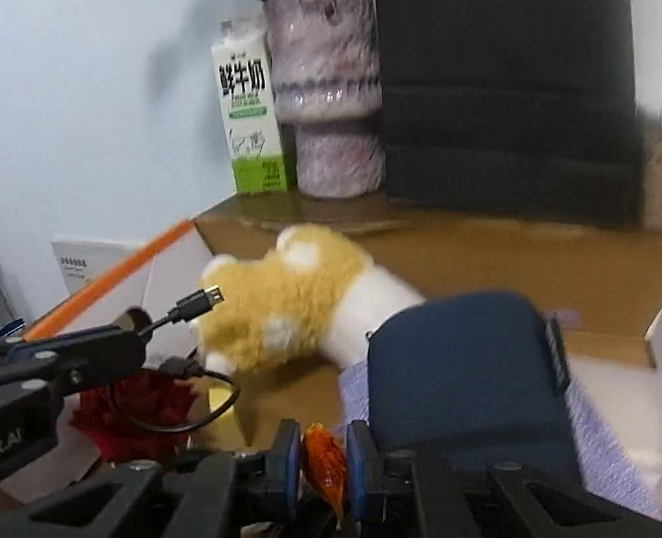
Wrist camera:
The z-distance from the camera to the surface at column 177, row 431 is 20 cm.
Seen from the camera, of the surface at column 45, row 298 and the surface at column 551, row 291 the further one is the surface at column 45, row 298.
From the camera's viewpoint, the closer of the surface at column 28, row 305 and the surface at column 9, row 41 is the surface at column 9, row 41.
